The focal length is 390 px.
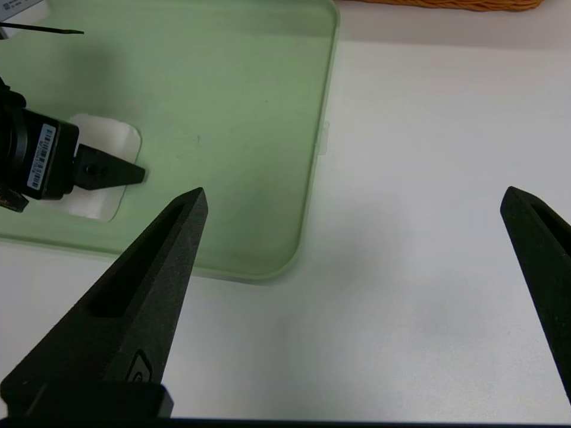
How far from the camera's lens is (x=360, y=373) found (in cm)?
26.9

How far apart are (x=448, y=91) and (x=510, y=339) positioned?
0.671 ft

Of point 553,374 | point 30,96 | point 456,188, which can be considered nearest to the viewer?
point 553,374

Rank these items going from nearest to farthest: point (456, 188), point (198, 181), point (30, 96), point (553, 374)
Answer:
1. point (553, 374)
2. point (456, 188)
3. point (198, 181)
4. point (30, 96)

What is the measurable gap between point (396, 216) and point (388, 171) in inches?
1.52

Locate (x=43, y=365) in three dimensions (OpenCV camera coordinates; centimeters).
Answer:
(-3.9, 2.4, 6.5)

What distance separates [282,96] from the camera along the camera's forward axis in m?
0.345

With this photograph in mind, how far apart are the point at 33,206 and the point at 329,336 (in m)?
0.280

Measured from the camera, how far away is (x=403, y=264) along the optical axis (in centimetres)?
28.5

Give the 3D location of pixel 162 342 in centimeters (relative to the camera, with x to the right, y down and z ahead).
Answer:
(-2.7, 2.8, 8.8)

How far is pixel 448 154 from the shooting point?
0.304 metres

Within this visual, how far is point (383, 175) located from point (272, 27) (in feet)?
0.600

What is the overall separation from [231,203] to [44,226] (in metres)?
0.165

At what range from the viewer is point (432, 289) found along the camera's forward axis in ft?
0.906

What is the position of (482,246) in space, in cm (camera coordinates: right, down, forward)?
(14.8, 2.5, 27.8)

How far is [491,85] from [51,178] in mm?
341

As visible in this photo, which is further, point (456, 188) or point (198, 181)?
point (198, 181)

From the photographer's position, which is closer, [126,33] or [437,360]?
[437,360]

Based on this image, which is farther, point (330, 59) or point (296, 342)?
point (330, 59)

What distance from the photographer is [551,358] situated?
247mm

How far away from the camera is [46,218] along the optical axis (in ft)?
1.148

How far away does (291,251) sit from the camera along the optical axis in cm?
30.3

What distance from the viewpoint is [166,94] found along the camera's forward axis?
0.367 m
